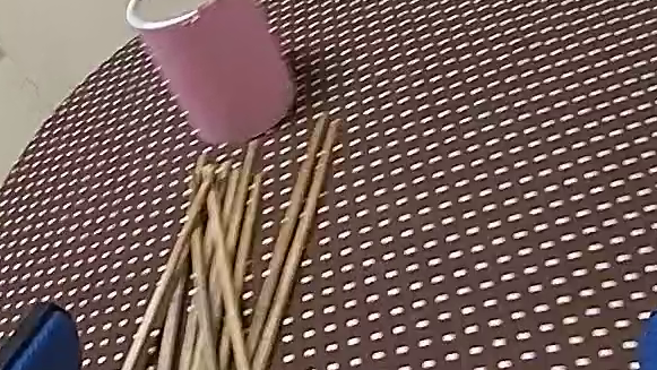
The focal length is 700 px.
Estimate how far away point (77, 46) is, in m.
1.069
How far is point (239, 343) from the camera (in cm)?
33.9
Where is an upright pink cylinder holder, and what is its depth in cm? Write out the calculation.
Pixel: (217, 57)
Edge pixels: (163, 80), (268, 17)
Apparent size = √((268 − 163)² + (80 − 17)²) = 122 px
Actual size ≈ 8.1 cm
Depth = focal length × actual size ÷ apparent size = 700 × 8.1 ÷ 122 = 46.5 cm
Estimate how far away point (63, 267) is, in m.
0.434
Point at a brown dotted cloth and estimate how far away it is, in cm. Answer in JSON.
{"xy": [532, 238], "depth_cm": 35.0}
